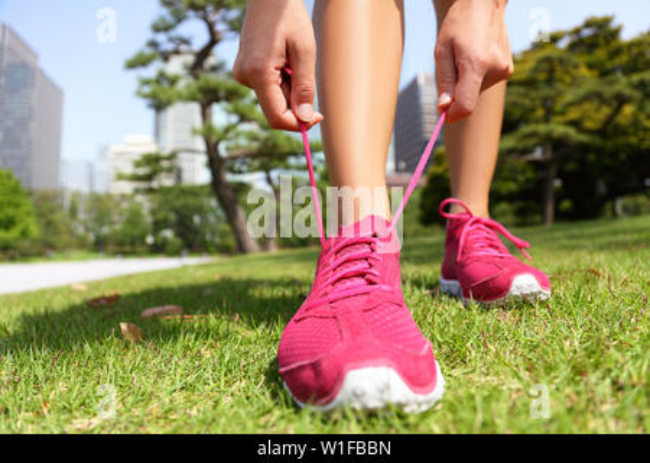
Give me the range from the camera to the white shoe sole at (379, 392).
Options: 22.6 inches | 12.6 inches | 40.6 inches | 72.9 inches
12.6 inches
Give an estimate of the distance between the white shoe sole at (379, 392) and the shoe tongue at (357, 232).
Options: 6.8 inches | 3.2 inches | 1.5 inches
6.8 inches
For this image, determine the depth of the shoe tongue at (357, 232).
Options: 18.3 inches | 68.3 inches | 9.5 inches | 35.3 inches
18.3 inches
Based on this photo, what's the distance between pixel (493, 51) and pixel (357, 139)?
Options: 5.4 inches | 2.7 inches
5.4 inches
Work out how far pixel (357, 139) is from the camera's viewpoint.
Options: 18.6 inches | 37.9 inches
18.6 inches
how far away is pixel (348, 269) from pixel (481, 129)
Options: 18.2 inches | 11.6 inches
11.6 inches
